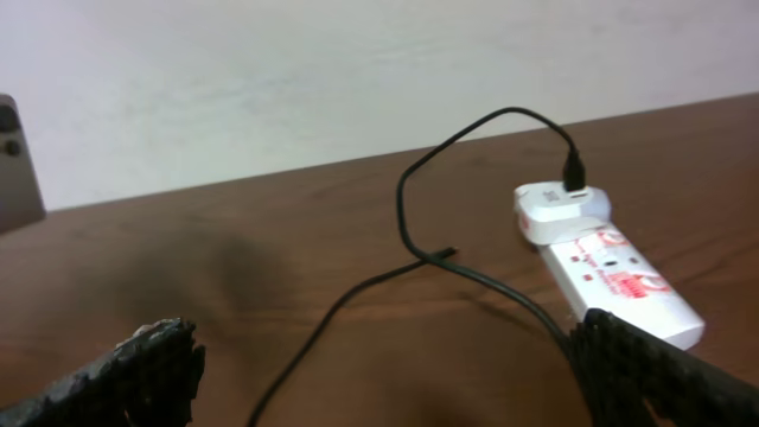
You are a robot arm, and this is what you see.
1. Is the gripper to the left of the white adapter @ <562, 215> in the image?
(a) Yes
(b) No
a
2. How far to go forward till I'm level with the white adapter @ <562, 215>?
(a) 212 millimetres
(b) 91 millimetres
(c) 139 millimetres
a
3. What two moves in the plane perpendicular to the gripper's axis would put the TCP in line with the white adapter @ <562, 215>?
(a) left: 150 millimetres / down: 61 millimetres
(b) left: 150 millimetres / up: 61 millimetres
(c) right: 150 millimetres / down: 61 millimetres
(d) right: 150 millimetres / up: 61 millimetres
c
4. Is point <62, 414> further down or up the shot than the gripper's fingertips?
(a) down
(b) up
a
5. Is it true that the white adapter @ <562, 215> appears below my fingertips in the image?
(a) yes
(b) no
b
